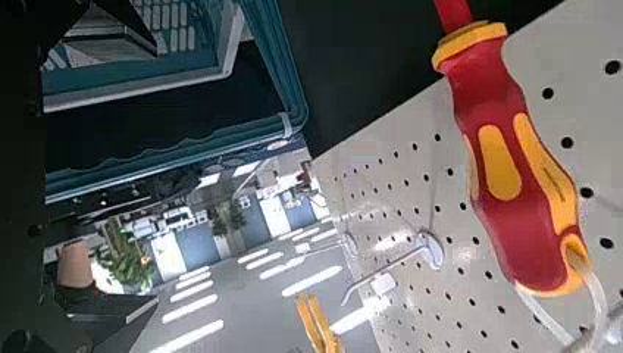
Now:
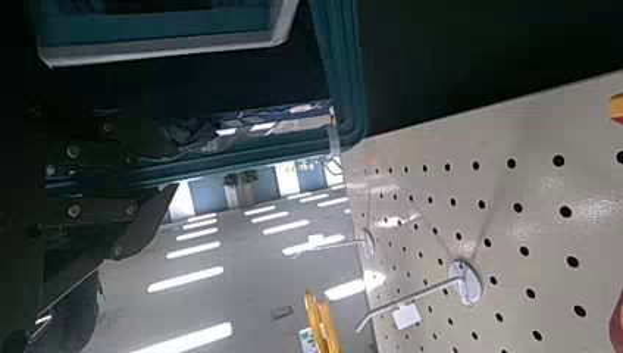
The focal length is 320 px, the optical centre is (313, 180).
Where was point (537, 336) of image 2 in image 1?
[488, 275]
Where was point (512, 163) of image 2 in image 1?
[438, 137]
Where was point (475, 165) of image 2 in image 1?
[414, 146]
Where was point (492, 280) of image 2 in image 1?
[448, 239]
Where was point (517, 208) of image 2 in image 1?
[450, 172]
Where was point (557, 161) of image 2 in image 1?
hidden
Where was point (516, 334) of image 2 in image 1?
[474, 281]
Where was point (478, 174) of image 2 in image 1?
[418, 153]
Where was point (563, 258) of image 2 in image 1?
hidden
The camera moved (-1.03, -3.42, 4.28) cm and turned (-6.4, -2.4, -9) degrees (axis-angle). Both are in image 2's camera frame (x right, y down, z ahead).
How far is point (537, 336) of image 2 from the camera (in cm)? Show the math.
In image 1: (488, 275)
Lens distortion: small
Corrected for the turn = (488, 275) rotated by (6.4, 2.4, 9) degrees = (486, 266)
Shift in y = 266 - 336 = -70 px
Pixels from centre = 266 - 180 = 86 px
Depth = (focal length × move down - pixels from centre × move ahead) / shift = (320 × (-3.42) - 86 × 4.28) / (-70) = (-1094.4 - 368.08) / (-70) = -1462.48 / (-70) = 20.9 cm
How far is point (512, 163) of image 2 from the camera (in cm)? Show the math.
In image 1: (438, 137)
Lens distortion: small
Corrected for the turn = (438, 137) rotated by (6.4, 2.4, 9) degrees = (464, 121)
Shift in x = 464 - 512 = -48 px
Pixels from centre = 464 - 313 = 151 px
Depth = (focal length × move right - pixels from centre × move ahead) / shift = (320 × (-1.03) - 151 × 4.28) / (-48) = (-329.6 - 646.28) / (-48) = -975.88 / (-48) = 20.3 cm
